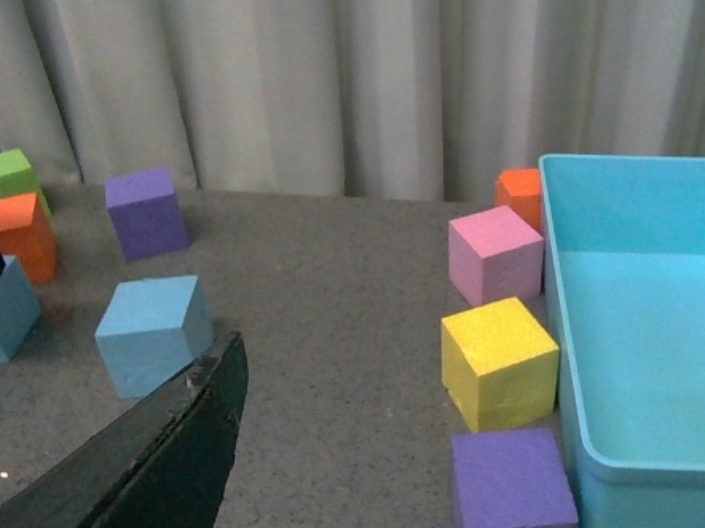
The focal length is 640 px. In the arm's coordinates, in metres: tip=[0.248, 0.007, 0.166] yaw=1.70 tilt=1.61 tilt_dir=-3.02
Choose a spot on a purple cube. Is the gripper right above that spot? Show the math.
Purple cube: at (514, 506)
Spot straight below the gripper: below the picture
Error right in the picture ~ 0.022 m
Error up in the picture ~ 0.133 m
Picture right, in the arm's axes = (cos(yaw), sin(yaw)) = (cos(1.70), sin(1.70)) = (-0.129, 0.992)
Picture up, in the arm's axes = (-sin(yaw), cos(yaw)) = (-0.992, -0.129)
Move = error right * picture right + error up * picture up = 0.022 * (-0.129, 0.992) + 0.133 * (-0.992, -0.129) = (-0.135, 0.005) m
New position = tip + move = (0.248, 0.007) + (-0.135, 0.005) = (0.113, 0.012) m
Length of the move = sqrt((-0.135)**2 + 0.005**2) = 0.135 m
Lined up (within 0.02 m)? 0.135 >= 0.02, so no
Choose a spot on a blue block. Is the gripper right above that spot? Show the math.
Blue block: at (152, 330)
Spot straight below the gripper: below the picture
Error right in the picture ~ -0.208 m
Error up in the picture ~ 0.257 m
Picture right, in the arm's axes = (cos(yaw), sin(yaw)) = (cos(1.70), sin(1.70)) = (-0.129, 0.992)
Picture up, in the arm's axes = (-sin(yaw), cos(yaw)) = (-0.992, -0.129)
Move = error right * picture right + error up * picture up = -0.208 * (-0.129, 0.992) + 0.257 * (-0.992, -0.129) = (-0.228, -0.239) m
New position = tip + move = (0.248, 0.007) + (-0.228, -0.239) = (0.020, -0.232) m
Length of the move = sqrt((-0.228)**2 + (-0.239)**2) = 0.330 m
Lined up (within 0.02 m)? 0.330 >= 0.02, so no
